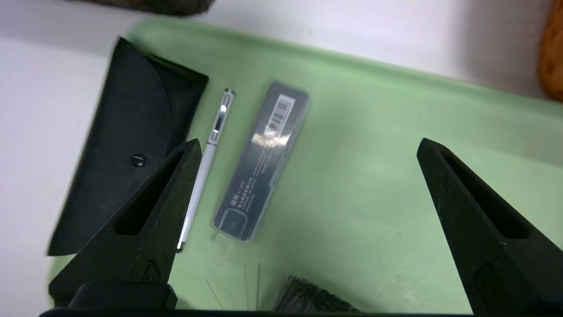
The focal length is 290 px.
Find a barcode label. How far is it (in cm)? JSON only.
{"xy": [284, 104], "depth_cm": 22.5}
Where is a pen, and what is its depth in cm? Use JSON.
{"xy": [229, 93], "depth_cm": 24.6}
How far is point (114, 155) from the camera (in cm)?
21.1
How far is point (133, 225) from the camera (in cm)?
8.4
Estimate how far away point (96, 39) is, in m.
0.271
